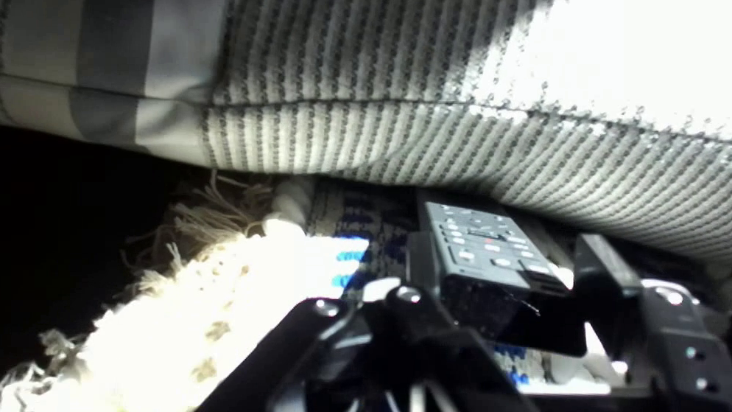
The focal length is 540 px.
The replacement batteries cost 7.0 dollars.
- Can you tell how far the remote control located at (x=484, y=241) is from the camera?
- About 19.5cm
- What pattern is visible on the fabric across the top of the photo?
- The fabric has a pattern of grey and white stripes.
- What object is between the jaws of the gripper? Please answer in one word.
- Remote
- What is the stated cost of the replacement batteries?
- 7.0 dollars
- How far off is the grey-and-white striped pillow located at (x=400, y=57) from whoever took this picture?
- About 20.8cm
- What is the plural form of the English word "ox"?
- The plural form of "ox" is "oxen".
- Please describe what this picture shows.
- The picture shows a black gripper around a grey remote control, beneath a striped grey-and-white cushion and beside a fringed textile with blue markings.
